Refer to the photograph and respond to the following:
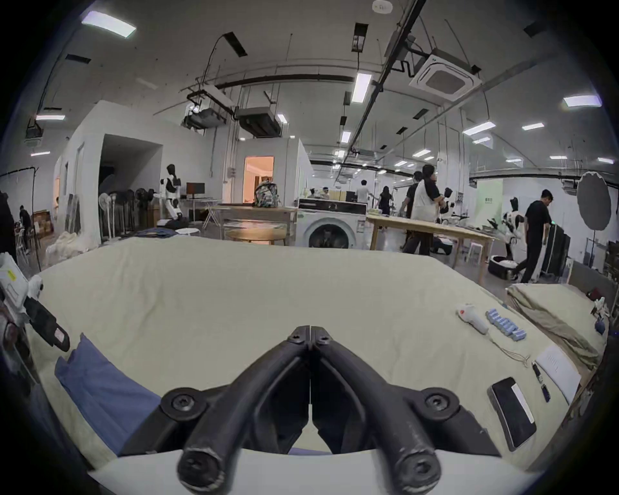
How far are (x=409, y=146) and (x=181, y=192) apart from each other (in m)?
9.510

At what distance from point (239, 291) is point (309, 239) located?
1133 millimetres

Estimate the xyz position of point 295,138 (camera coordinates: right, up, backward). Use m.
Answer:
(-0.504, 3.919, -5.847)

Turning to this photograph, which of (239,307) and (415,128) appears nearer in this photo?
(239,307)

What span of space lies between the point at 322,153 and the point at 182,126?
6266 mm

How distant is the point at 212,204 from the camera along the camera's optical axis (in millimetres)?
5434

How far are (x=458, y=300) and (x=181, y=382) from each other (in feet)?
2.569

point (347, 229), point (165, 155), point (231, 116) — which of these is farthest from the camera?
point (231, 116)

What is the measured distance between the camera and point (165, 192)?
2.923 m

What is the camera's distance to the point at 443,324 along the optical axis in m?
0.375

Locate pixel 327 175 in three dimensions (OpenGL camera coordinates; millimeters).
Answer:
(857, 3377, -8171)

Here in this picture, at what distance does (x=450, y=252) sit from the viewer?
136.12 inches

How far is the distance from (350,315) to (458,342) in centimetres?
29.0

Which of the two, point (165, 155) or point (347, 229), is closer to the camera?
point (347, 229)

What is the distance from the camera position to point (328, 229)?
5.194 feet

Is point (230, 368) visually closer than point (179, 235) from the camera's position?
Yes

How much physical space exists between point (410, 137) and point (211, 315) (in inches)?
357.27

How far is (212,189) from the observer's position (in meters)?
5.570

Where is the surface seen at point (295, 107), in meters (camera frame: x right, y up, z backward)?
(-0.631, 6.157, -6.540)

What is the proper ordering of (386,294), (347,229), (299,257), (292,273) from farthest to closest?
(347,229), (299,257), (292,273), (386,294)

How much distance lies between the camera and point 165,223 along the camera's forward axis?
9.820 ft

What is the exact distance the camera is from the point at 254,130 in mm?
5068

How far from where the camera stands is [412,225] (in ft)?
4.860
